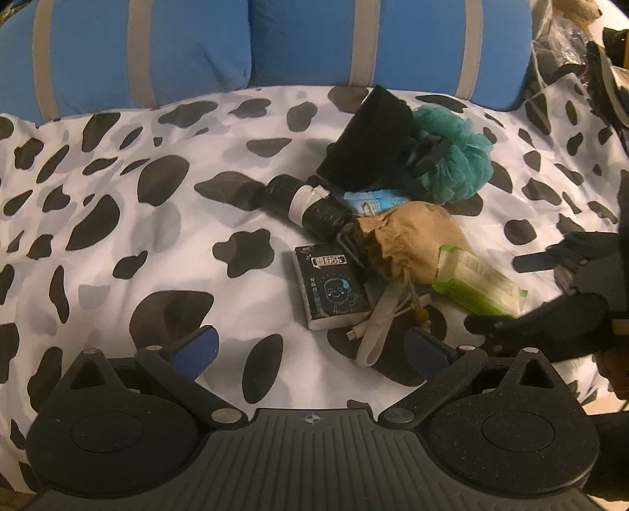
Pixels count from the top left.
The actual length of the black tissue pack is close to 7.4 cm.
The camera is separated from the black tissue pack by 23.2 cm.
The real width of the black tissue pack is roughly 5.1 cm.
